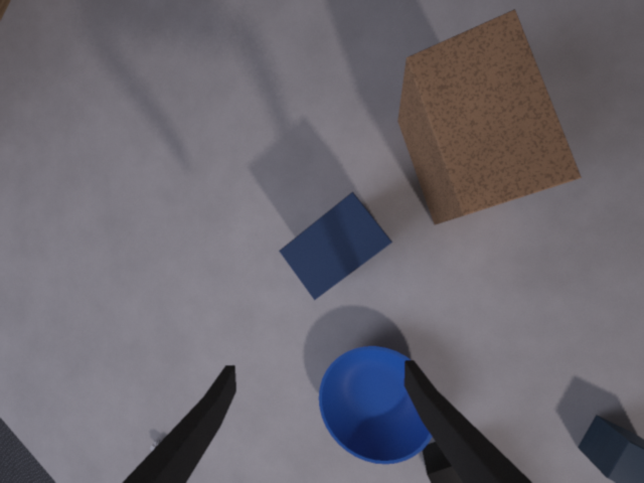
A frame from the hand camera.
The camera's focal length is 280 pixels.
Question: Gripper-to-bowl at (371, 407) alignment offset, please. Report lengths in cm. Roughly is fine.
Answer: right by 5 cm; down by 10 cm

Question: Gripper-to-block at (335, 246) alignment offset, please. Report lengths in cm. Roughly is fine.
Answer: right by 1 cm; up by 7 cm

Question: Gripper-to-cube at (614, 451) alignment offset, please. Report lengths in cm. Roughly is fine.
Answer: right by 22 cm; down by 9 cm

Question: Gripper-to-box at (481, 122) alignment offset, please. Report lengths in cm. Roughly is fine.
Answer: right by 10 cm; up by 15 cm

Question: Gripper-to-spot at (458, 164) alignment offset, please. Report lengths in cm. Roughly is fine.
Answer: right by 8 cm; up by 12 cm

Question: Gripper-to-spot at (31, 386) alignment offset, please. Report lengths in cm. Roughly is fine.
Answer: left by 37 cm; down by 14 cm

